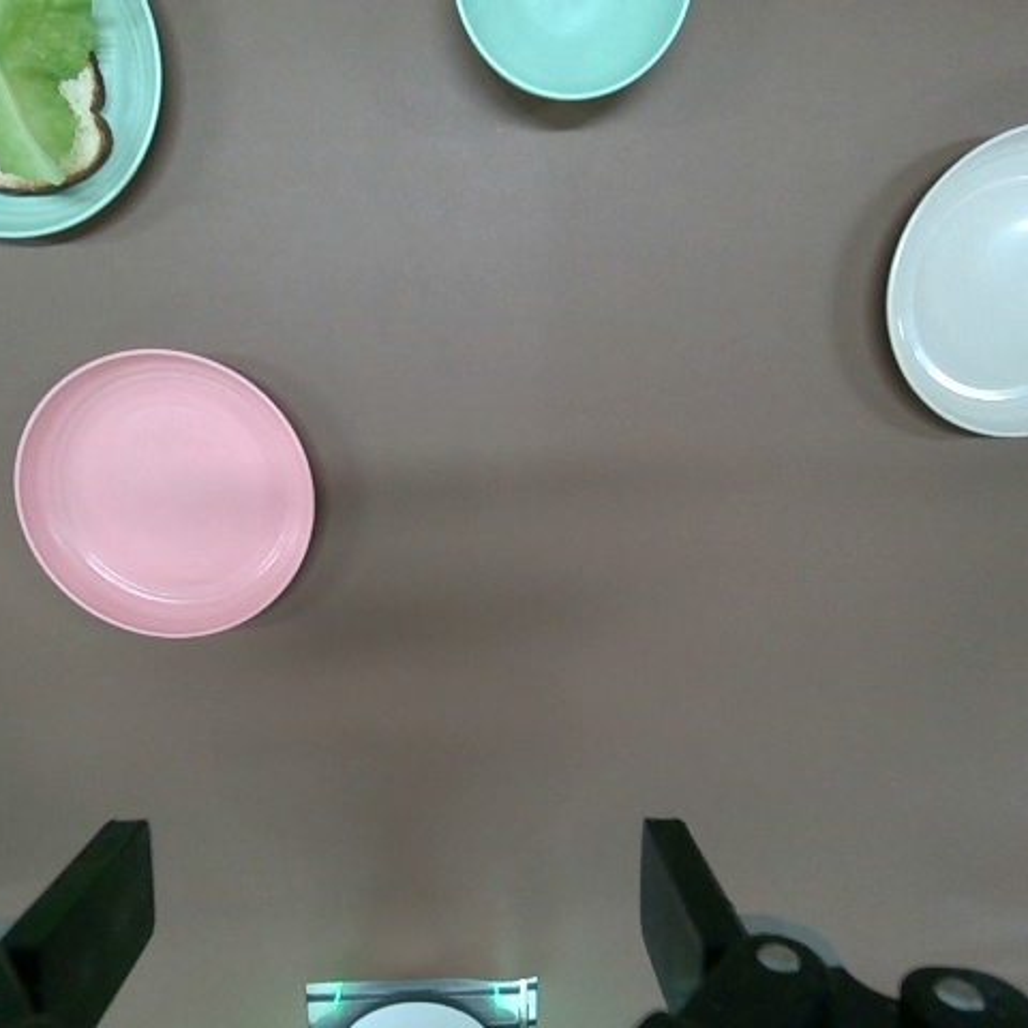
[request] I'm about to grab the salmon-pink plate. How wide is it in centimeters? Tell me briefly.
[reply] 19.7 cm, roughly.
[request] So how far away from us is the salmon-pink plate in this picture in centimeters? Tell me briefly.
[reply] Estimated at 57.2 cm.
